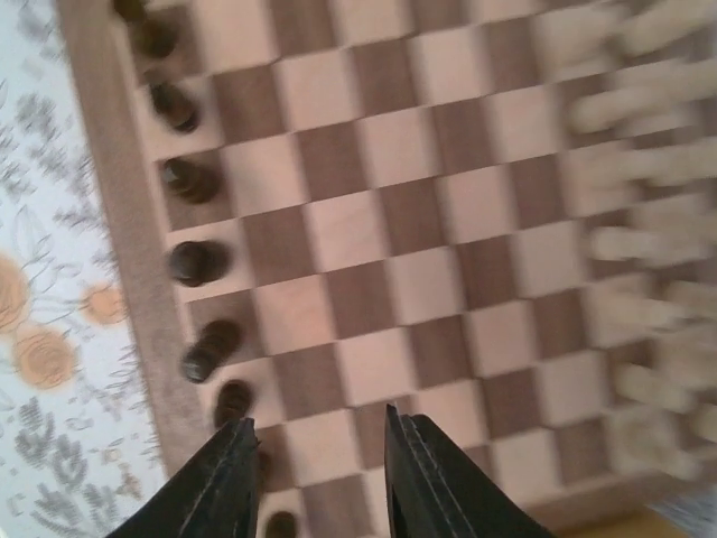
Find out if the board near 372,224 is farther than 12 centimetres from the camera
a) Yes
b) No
a
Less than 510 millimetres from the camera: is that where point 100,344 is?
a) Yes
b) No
a
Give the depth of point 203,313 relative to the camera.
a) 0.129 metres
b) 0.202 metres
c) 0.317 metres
b
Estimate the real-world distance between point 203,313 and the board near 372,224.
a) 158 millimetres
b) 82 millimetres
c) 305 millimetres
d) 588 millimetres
b
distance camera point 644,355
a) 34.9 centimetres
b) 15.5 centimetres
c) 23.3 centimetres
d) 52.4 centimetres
c
